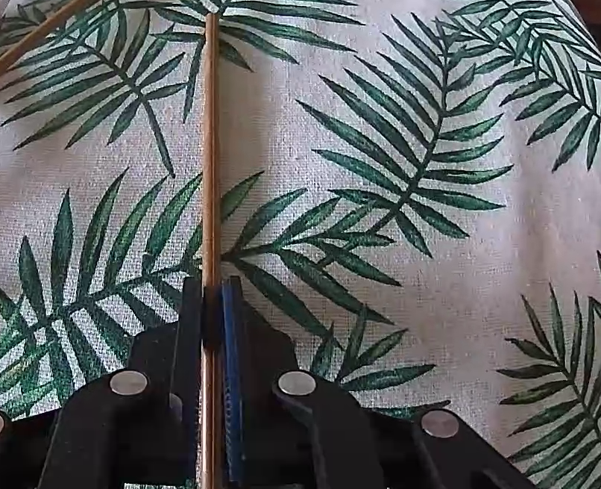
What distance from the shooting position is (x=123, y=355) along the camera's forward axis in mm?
122

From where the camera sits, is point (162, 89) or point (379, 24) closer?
point (162, 89)

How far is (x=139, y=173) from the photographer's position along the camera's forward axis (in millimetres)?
144

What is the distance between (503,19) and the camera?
195mm

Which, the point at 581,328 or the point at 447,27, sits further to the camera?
the point at 447,27

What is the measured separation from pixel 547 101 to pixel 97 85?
0.628 ft

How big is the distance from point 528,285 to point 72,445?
141 millimetres

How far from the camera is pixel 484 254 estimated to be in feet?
0.48

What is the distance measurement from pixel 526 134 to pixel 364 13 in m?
0.09

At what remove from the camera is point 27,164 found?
14.0 cm

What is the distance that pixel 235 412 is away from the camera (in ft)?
0.26

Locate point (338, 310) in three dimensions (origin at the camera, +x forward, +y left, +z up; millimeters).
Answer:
(135, -12, -19)

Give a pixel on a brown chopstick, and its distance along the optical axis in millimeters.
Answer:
(55,18), 164 millimeters

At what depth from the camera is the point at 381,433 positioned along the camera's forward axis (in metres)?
0.08

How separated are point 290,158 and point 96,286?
75 millimetres

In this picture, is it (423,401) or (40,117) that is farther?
(40,117)

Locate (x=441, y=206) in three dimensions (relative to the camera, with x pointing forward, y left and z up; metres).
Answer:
(0.151, -0.048, 0.012)

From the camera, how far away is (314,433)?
75mm

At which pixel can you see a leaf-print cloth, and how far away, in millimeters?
[400,125], 162 millimeters
